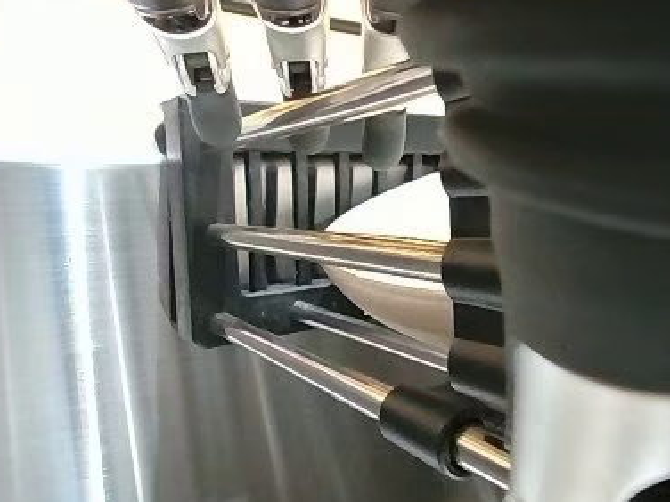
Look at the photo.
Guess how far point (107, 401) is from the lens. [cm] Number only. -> 13.7
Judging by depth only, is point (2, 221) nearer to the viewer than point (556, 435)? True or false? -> false
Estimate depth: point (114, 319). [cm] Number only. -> 13.9
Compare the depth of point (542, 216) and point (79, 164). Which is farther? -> point (79, 164)
